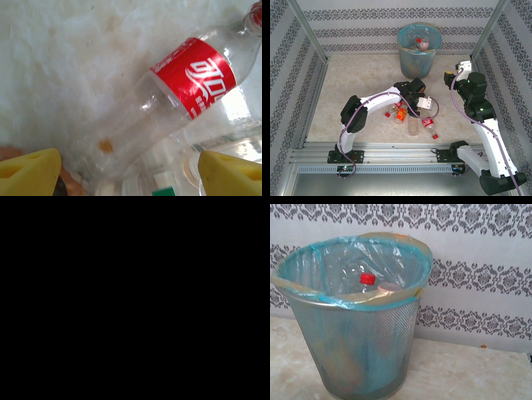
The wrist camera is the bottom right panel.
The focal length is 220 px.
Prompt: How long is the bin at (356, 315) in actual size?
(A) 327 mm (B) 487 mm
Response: (A) 327 mm

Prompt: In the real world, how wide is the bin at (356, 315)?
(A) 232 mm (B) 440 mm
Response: (A) 232 mm

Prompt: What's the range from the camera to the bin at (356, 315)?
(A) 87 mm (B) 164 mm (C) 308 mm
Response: (C) 308 mm

